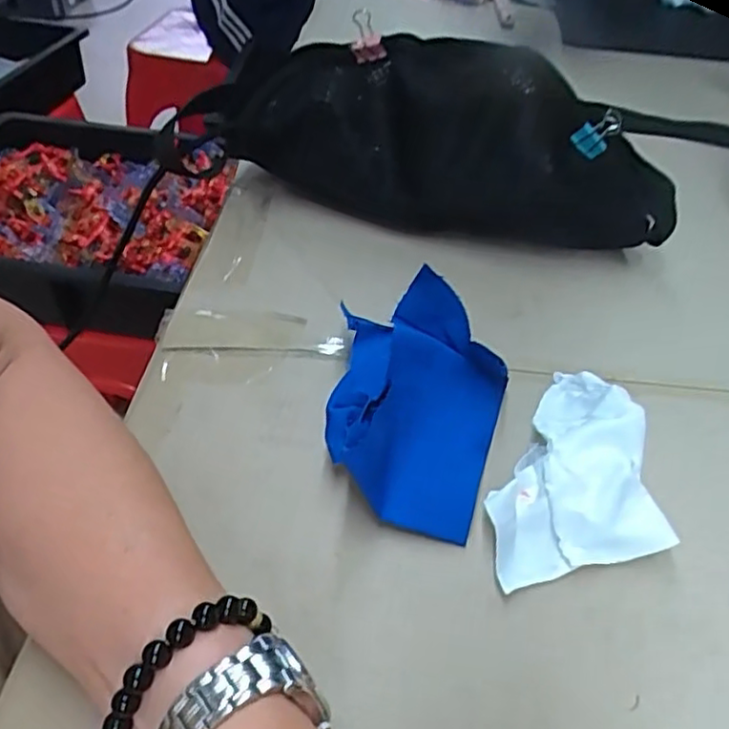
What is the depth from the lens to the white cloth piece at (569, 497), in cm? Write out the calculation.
Edge pixels: (556, 372), (609, 565)
Physical size across the line of sight ≈ 8.7 cm
Size in pixels = √((609 - 556)² + (565 - 372)²) = 200 px
Focal length ≈ 670 px
Depth = focal length · physical size / size in pixels = 670 · 8.7 / 200 = 29.1 cm
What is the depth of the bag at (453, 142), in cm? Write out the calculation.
Edge pixels: (228, 131), (672, 182)
Physical size across the line of sight ≈ 28.7 cm
Size in pixels = √((672 - 228)² + (182 - 131)²) = 447 px
Depth = focal length · physical size / size in pixels = 670 · 28.7 / 447 = 43.0 cm
